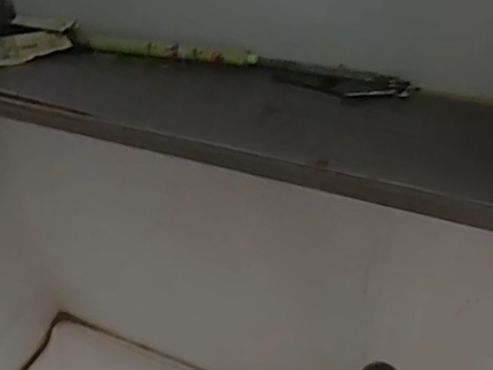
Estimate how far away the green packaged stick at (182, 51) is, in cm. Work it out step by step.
Edge pixels: (84, 42), (258, 60)
Actual span ≈ 12.0 cm
Apparent span = sqrt((258 - 84)^2 + (60 - 42)^2) = 175 px
Focal length ≈ 530 px
Depth = focal length * actual span / apparent span = 530 * 12.0 / 175 = 36.3 cm
